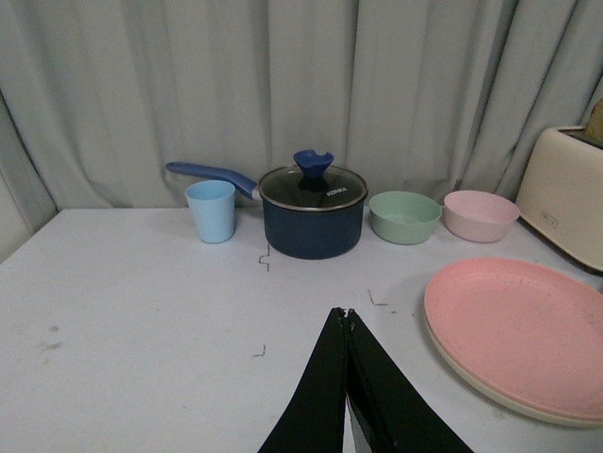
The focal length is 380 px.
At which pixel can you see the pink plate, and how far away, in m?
(517,326), 0.442 m

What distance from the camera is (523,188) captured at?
66.2 cm

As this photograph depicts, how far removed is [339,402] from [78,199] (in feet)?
2.47

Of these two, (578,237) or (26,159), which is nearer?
(578,237)

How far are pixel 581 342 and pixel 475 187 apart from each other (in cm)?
34.6

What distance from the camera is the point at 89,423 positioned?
352mm

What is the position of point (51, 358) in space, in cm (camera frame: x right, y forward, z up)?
(-27.9, 41.5, -14.1)

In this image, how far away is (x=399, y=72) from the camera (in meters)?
0.57

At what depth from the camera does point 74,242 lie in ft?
2.00

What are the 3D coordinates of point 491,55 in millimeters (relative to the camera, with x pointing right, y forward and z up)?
(289, 567, 269)

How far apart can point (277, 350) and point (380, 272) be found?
0.673 feet

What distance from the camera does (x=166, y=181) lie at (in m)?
0.67

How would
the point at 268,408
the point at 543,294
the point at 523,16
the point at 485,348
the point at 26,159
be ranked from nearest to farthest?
the point at 268,408 < the point at 485,348 < the point at 543,294 < the point at 523,16 < the point at 26,159

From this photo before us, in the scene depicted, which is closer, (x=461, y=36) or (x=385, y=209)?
(x=461, y=36)

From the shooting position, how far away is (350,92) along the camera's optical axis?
1.941 feet

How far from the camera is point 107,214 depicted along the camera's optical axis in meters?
0.69

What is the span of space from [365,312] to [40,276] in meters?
0.47

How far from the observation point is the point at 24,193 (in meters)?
0.62
